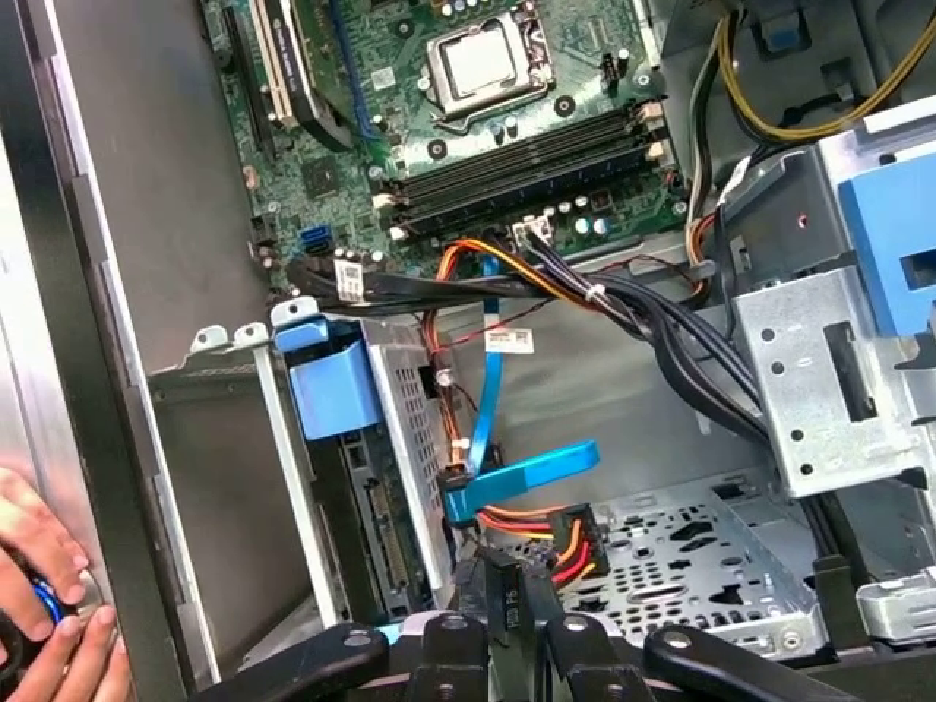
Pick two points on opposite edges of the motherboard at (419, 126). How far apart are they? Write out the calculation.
Actual span ~ 24.7 cm
Edges: (236, 147), (657, 100)
Span in the image = sqrt((657 - 236)**2 + (147 - 100)**2) = 424 px
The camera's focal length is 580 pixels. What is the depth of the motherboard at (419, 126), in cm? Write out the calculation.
Depth = focal length * actual span / span in the image = 580 * 24.7 / 424 = 33.8 cm
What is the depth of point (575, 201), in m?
0.314
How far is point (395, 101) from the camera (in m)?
0.338
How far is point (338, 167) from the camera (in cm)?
34.4
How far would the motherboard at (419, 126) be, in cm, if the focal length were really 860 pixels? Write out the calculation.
Depth = focal length * actual span / span in the image = 860 * 24.7 / 424 = 50.1 cm
